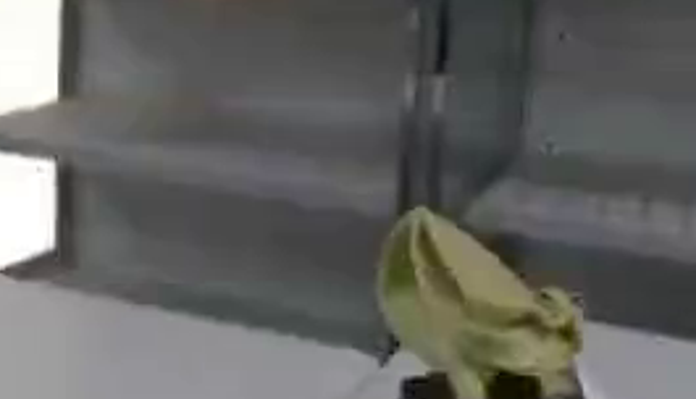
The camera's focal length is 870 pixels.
Please tell me whether the surface at (x=673, y=43) or the surface at (x=282, y=392) is farther from the camera.
A) the surface at (x=673, y=43)
B) the surface at (x=282, y=392)
A) the surface at (x=673, y=43)
Please tell me whether the surface at (x=434, y=38) or the surface at (x=235, y=381) is farther from the camera.
A) the surface at (x=434, y=38)
B) the surface at (x=235, y=381)
A) the surface at (x=434, y=38)
Could you estimate how far the surface at (x=53, y=258) is from the camera?
A) 1.2 metres
B) 1.9 metres
B) 1.9 metres
Could you estimate how far the surface at (x=358, y=266) is from the camera?
A) 1.1 metres
B) 1.7 metres
B) 1.7 metres
